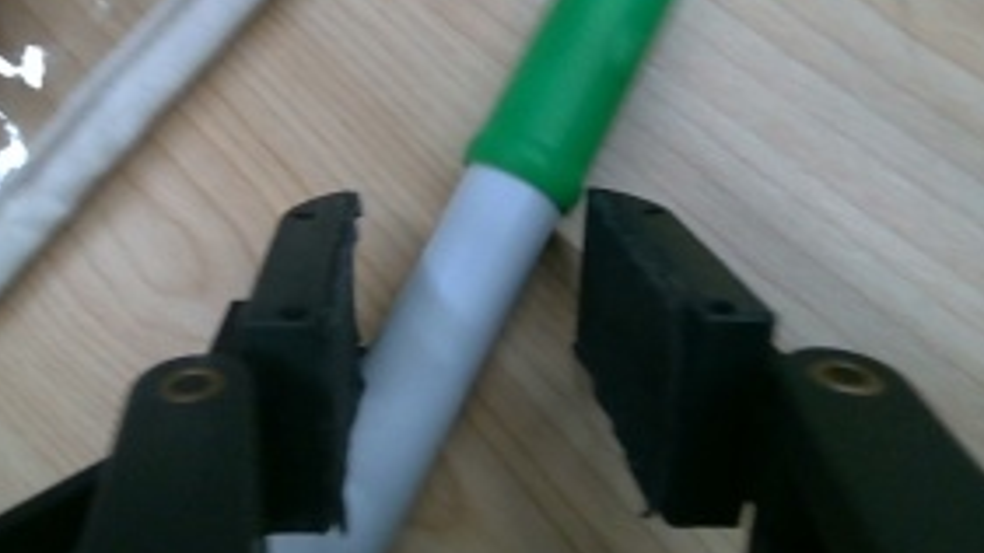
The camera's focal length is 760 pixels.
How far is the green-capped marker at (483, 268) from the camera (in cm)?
10.5
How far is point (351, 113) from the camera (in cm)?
12.0
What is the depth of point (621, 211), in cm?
8.5
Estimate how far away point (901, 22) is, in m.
0.117
